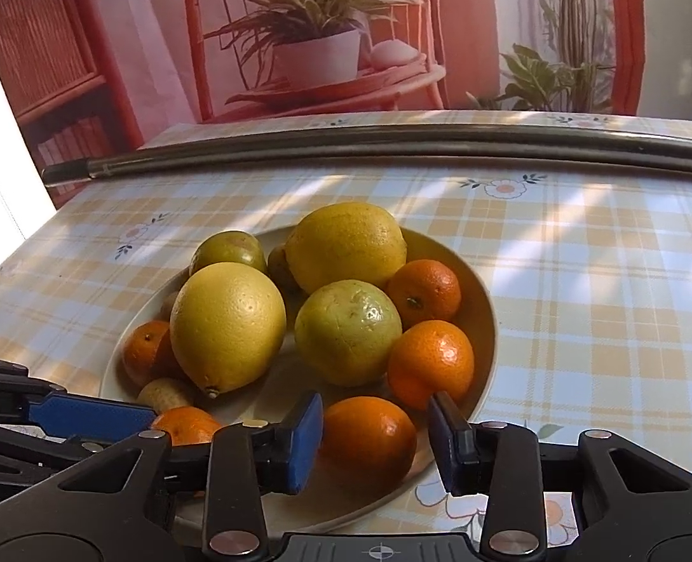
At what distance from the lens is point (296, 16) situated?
2.157ft

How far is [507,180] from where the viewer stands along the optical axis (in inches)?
13.65

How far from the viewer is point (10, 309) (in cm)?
35.3

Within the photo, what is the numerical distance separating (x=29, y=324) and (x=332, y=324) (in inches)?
11.28

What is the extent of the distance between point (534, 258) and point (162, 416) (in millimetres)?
219

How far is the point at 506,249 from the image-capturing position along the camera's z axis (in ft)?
0.917

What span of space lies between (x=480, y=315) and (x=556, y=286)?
70 mm

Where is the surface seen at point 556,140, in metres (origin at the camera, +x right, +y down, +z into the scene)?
(0.166, -0.113, 0.340)

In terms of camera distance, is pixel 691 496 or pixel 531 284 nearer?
pixel 691 496

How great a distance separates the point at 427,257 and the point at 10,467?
8.38 inches

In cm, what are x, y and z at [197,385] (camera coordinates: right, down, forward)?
(-6.9, 4.7, 20.8)

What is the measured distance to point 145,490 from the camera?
0.222ft

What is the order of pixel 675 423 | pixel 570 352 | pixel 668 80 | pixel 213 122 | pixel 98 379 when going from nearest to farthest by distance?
1. pixel 675 423
2. pixel 570 352
3. pixel 98 379
4. pixel 213 122
5. pixel 668 80

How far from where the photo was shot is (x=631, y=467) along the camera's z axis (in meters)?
0.071

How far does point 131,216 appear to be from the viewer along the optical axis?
43.5cm

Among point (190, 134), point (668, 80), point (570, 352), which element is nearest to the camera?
point (570, 352)

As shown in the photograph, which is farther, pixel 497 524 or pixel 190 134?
pixel 190 134

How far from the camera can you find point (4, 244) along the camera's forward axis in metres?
1.078

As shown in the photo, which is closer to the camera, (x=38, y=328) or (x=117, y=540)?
(x=117, y=540)

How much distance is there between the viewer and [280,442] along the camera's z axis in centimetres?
10.0

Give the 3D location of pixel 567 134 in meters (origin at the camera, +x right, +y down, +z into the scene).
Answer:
(0.175, -0.118, 0.336)

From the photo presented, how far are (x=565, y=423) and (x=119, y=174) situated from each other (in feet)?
1.827

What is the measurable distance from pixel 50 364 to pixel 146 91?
1.777ft
